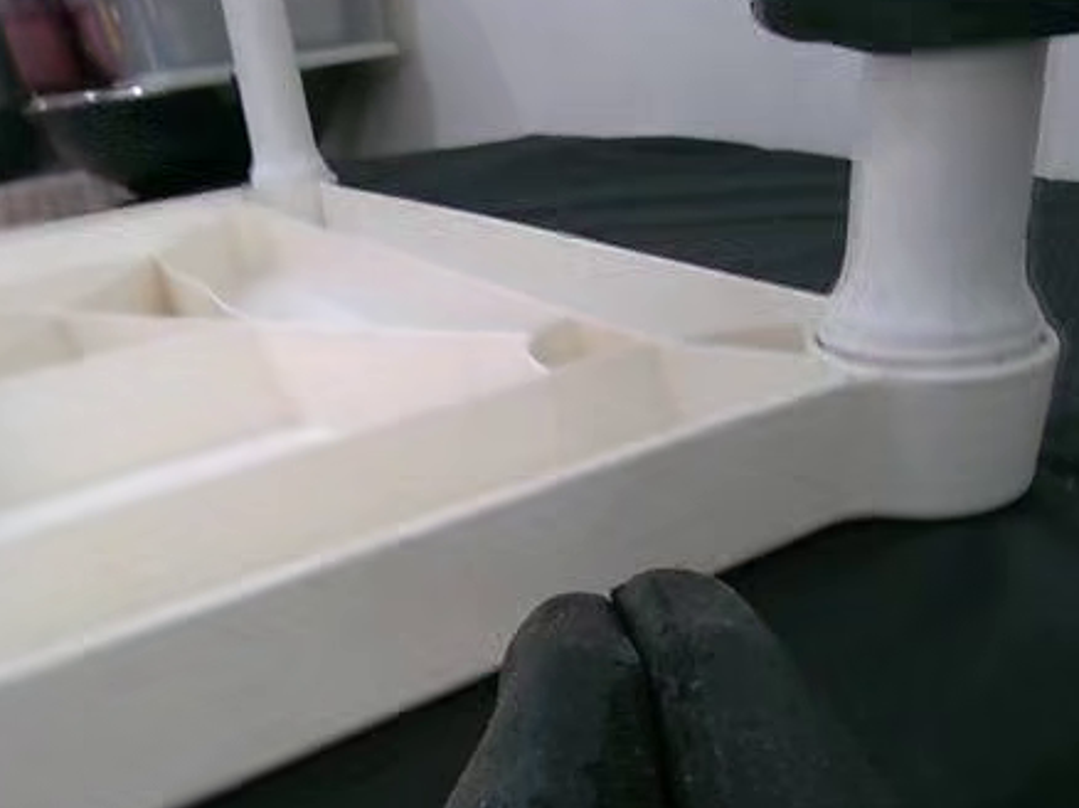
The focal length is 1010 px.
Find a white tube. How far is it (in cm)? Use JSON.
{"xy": [932, 291], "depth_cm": 22.0}
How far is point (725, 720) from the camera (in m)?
0.07
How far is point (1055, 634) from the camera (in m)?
0.20
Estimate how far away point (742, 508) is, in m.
0.22
